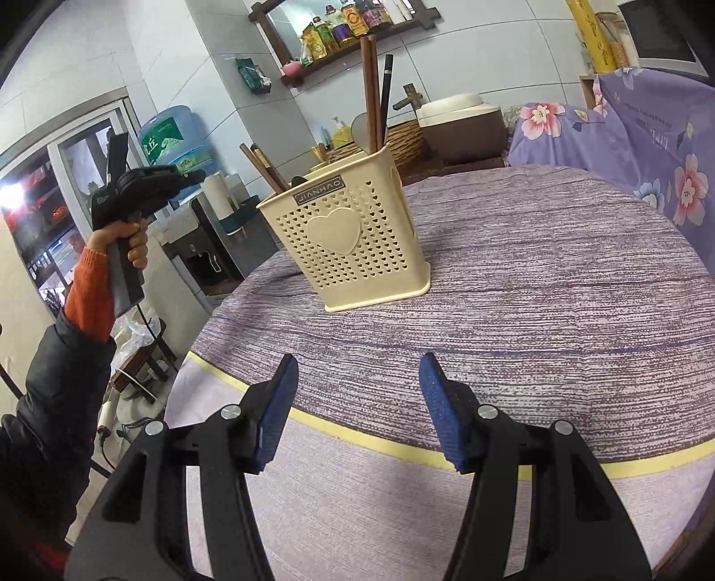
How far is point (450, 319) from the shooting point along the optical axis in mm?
243

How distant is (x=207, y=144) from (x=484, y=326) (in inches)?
48.13

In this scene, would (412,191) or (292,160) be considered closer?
(412,191)

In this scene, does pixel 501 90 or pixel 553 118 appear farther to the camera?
pixel 501 90

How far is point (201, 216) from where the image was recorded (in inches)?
33.58

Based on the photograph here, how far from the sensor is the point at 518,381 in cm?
16.3

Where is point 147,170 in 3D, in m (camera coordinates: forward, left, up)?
(0.214, 0.231, 0.129)

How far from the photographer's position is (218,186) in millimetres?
825

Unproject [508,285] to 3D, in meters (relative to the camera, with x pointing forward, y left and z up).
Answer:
(0.239, -0.146, 0.003)

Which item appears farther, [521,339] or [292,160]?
[292,160]

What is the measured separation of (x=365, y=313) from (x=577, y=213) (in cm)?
30.9

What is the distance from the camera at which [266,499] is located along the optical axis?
0.159 m

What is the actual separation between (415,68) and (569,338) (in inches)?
45.69

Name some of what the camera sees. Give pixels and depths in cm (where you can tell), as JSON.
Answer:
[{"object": "cream perforated utensil holder", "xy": [352, 243], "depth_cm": 26.8}, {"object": "yellow band", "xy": [360, 439]}, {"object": "round table", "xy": [536, 291], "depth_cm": 21.7}]

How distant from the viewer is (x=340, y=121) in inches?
42.51

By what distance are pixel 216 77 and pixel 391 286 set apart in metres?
1.093

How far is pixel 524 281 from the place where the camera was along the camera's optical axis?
0.766 feet

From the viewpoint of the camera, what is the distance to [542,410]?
5.35 inches
